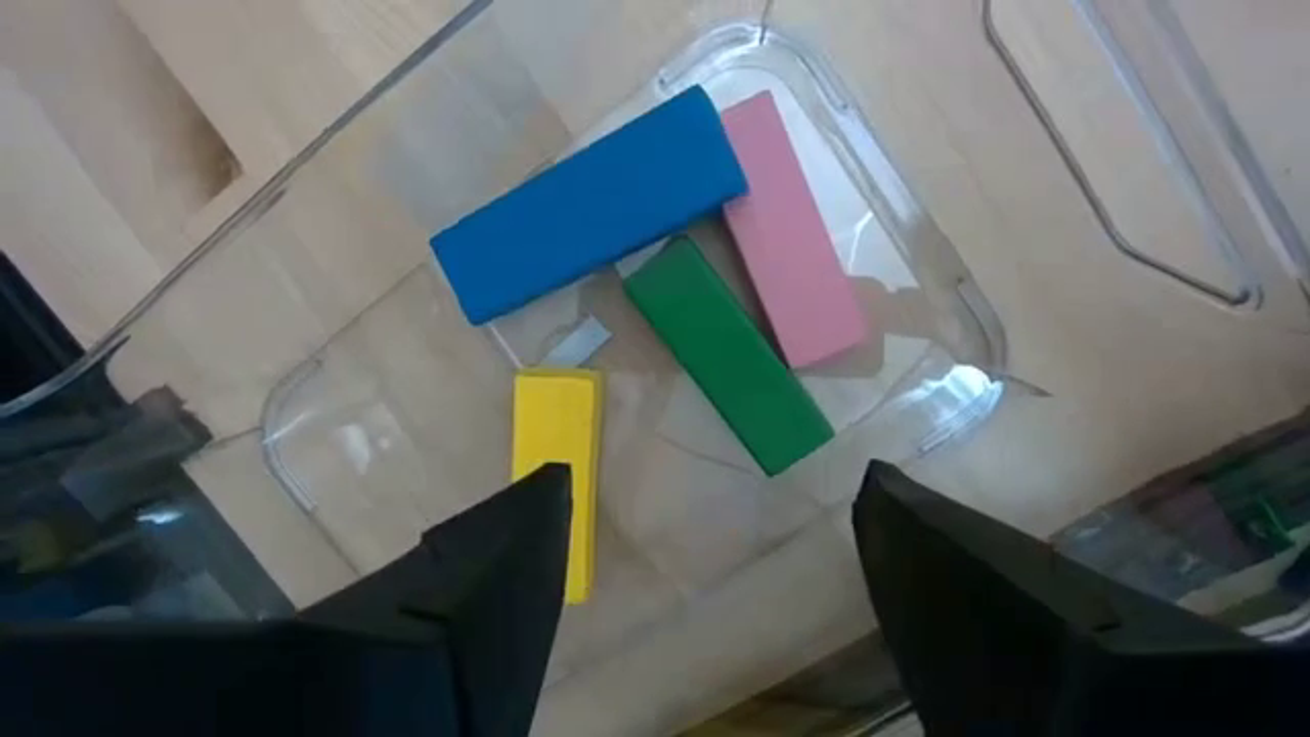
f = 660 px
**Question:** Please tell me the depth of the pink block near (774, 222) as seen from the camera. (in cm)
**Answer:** 18.8 centimeters

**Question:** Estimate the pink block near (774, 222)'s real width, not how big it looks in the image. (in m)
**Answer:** 0.024 meters

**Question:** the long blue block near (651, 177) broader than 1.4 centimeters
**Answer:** yes

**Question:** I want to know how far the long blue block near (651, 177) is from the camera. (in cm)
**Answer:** 17.9 centimeters

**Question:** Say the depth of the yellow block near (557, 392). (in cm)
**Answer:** 20.0 centimeters

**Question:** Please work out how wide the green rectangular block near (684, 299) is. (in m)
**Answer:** 0.024 meters

